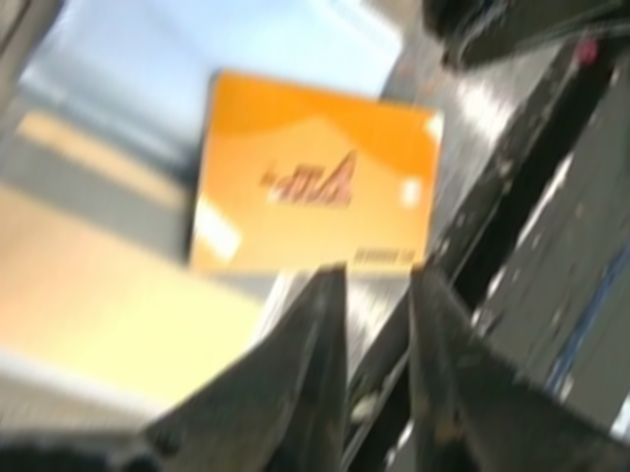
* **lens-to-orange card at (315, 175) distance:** 244 millimeters.
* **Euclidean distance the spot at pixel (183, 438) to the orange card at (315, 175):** 170 millimeters.
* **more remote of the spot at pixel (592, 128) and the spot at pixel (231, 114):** The spot at pixel (592, 128).
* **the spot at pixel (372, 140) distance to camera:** 254 millimeters.
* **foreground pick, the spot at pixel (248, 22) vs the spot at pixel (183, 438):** The spot at pixel (183, 438).
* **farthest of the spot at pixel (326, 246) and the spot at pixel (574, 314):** The spot at pixel (574, 314).
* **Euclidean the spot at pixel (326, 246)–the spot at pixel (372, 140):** 36 millimeters.
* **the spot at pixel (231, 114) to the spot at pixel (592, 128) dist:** 175 millimeters.
